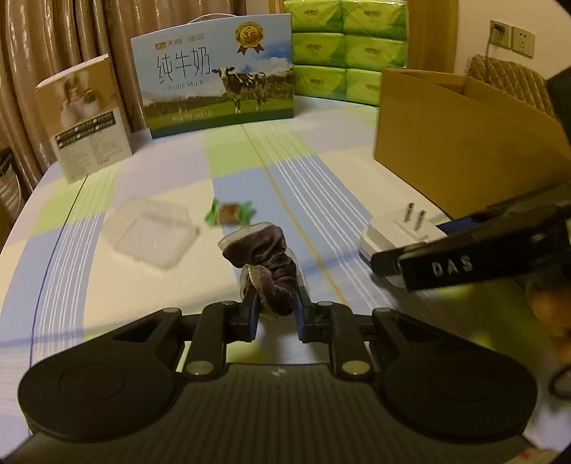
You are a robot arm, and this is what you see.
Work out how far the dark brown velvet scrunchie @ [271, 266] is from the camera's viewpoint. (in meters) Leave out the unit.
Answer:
0.147
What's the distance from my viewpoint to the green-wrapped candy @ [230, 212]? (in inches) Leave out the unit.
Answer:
10.2
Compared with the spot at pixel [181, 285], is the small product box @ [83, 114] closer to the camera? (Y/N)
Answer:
N
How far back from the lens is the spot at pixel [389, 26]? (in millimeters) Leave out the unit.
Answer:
382
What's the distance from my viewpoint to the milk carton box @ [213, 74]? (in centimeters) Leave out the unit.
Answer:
39.1
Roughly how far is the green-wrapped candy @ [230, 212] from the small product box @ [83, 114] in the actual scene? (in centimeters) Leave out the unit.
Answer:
31.0
